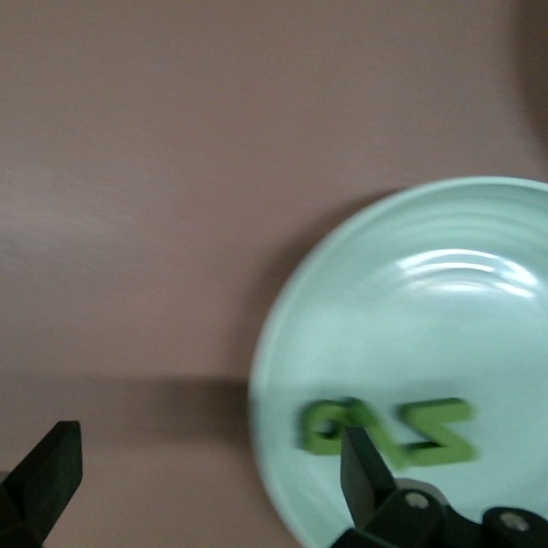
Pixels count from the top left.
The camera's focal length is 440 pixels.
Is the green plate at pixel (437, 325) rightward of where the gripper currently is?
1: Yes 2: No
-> 1
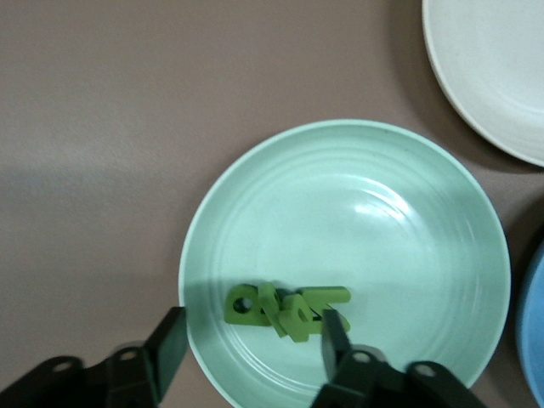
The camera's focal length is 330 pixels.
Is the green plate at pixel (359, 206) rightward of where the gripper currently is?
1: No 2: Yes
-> 2
